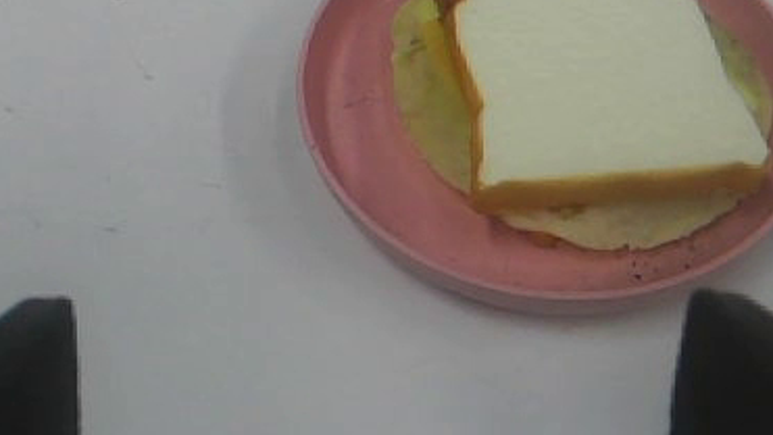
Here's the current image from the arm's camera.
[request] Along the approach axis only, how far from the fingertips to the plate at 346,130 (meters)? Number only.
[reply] 0.307
